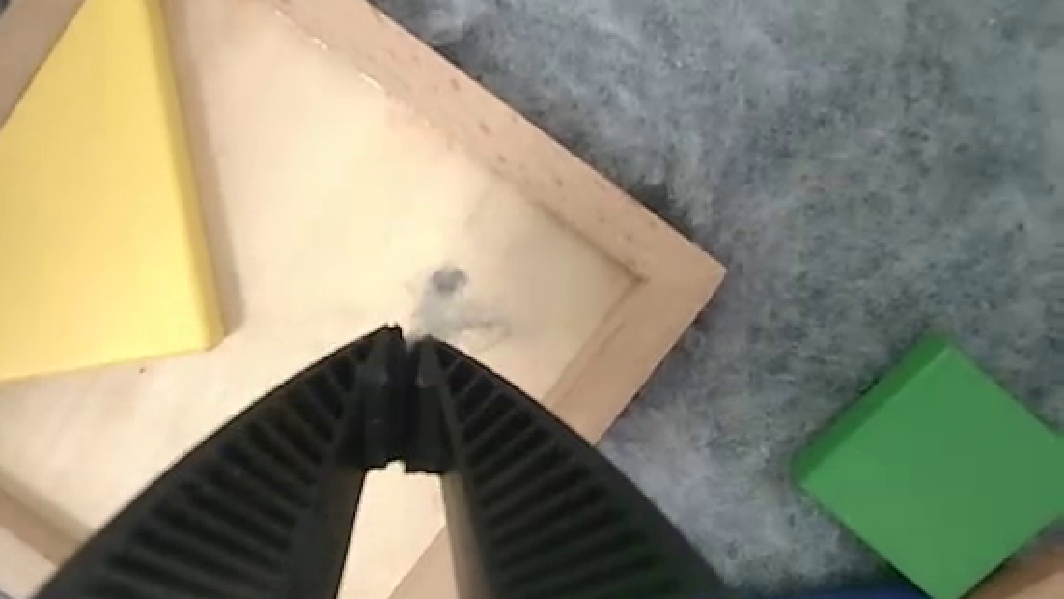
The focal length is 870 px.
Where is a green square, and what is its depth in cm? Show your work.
Location: (939, 472)
Endpoints: (858, 399), (1027, 544)
Size in the image = √((1027 - 858)² + (544 - 399)²) = 223 px
Real size ≈ 3.7 cm
Distance from the camera = focal length × real size / size in the image = 870 × 3.7 / 223 = 14.4 cm
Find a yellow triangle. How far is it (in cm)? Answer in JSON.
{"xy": [80, 221], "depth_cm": 14.4}
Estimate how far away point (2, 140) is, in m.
0.145
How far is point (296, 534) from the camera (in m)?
0.088
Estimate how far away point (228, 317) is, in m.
0.155
